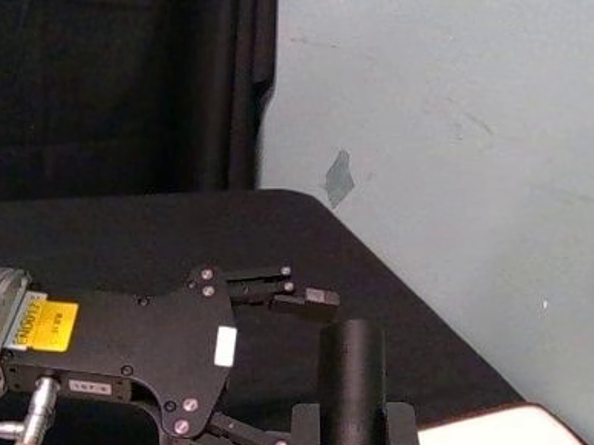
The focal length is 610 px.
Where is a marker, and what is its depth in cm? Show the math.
Pixel: (354, 395)
Endpoints: (321, 432), (385, 433)
Size in pixels = √((385 - 321)² + (433 - 432)²) = 64 px
Real size ≈ 1.7 cm
Distance from the camera = focal length × real size / size in pixels = 610 × 1.7 / 64 = 16.2 cm
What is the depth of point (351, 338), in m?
0.172
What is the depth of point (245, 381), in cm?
45.4
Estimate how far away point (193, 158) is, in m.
0.912
